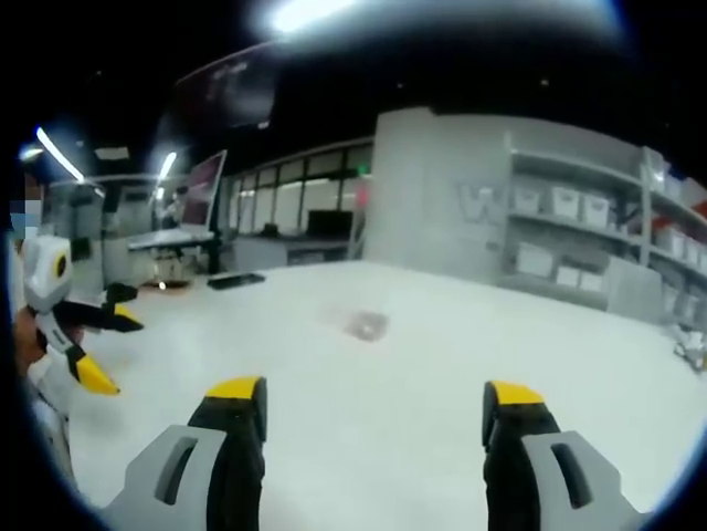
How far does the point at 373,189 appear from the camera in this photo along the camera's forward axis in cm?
278.3

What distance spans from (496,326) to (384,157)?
8.935 feet

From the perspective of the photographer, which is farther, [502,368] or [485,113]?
[485,113]

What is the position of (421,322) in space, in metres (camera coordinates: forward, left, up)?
(0.461, -0.105, -0.093)

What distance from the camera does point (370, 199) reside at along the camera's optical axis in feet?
9.24

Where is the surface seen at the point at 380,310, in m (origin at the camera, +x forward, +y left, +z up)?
(0.509, -0.024, -0.074)

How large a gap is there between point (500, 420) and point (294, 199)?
472.8 cm

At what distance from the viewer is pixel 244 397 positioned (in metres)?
0.08

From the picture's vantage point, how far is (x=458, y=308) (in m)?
0.58

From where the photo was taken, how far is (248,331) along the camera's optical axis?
32.9cm

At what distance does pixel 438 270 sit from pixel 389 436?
260.3 cm

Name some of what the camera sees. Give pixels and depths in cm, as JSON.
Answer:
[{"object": "bag", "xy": [365, 325], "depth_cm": 38.4}, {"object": "table", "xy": [442, 365], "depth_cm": 30.0}]

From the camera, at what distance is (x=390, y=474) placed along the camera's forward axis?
5.15 inches

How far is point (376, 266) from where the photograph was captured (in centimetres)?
117.9

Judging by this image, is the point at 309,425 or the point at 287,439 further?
the point at 309,425

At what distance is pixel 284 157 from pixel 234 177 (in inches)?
53.71

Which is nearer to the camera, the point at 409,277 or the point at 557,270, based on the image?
the point at 409,277

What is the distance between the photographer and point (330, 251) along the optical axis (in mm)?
2689
